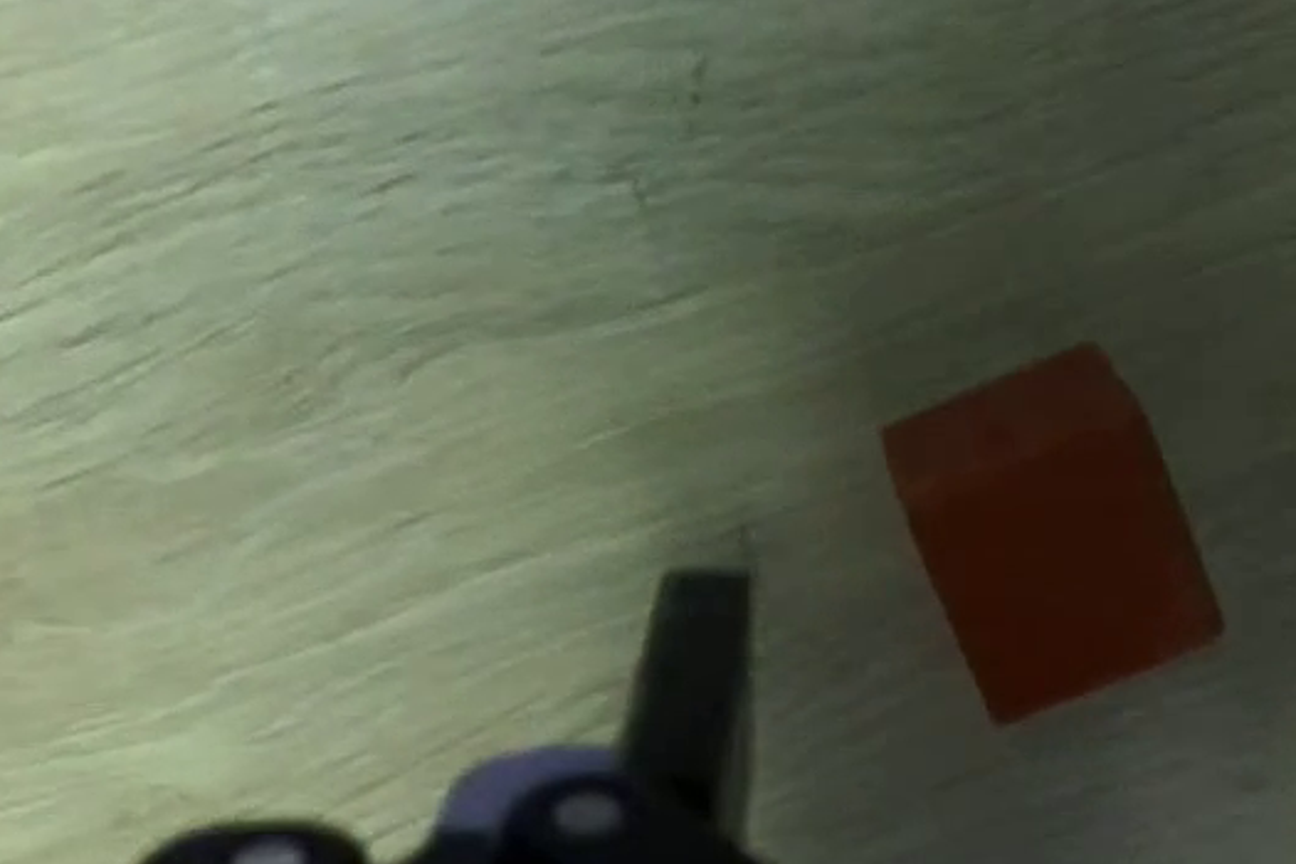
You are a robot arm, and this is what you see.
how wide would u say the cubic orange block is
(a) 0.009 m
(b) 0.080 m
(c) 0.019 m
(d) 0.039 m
d
